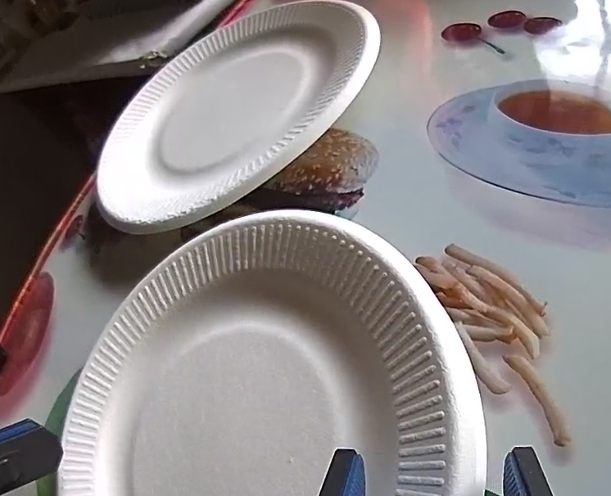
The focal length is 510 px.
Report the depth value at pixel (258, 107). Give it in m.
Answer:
Approximately 0.260 meters
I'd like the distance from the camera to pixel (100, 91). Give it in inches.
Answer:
Approximately 35.0 inches
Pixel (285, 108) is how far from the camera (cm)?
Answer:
Approximately 24.7 centimeters
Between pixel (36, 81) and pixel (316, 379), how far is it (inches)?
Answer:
Approximately 27.2 inches
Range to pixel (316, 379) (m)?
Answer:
Approximately 0.159 meters
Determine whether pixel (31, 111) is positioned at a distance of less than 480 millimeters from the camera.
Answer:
No
